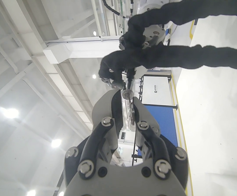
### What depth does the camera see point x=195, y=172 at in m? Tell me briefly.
About 0.38 m.

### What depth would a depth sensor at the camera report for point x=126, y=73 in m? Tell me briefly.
Approximately 0.15 m.

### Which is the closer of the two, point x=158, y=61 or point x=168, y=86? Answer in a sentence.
Point x=158, y=61 is nearer the lens.

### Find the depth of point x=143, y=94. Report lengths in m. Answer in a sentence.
It's roughly 3.38 m from the lens.

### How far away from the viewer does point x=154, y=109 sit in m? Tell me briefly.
3.00 m.

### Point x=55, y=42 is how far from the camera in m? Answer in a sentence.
The depth is 3.80 m.

